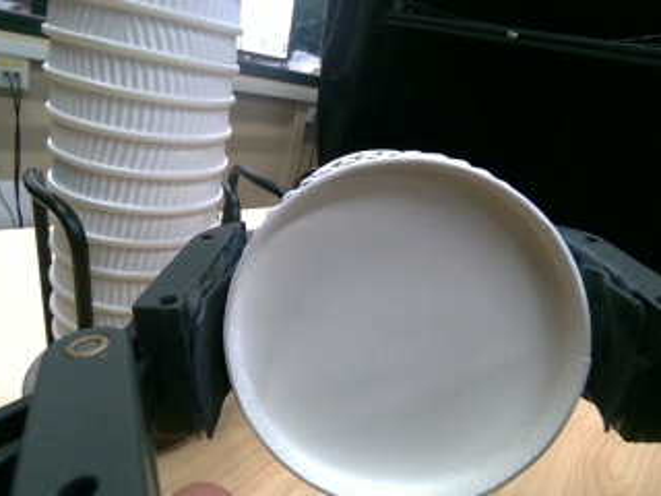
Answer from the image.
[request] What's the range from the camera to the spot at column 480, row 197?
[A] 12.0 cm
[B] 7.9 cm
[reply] [B]
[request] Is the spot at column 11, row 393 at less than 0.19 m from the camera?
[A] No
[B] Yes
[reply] [A]
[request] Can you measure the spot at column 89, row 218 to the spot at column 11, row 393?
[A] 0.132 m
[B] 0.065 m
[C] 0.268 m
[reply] [A]
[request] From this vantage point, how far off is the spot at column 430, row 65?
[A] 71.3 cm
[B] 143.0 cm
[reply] [B]
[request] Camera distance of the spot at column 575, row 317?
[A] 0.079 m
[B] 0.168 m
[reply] [A]
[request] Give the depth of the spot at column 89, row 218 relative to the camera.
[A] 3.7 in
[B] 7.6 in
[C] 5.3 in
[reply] [B]
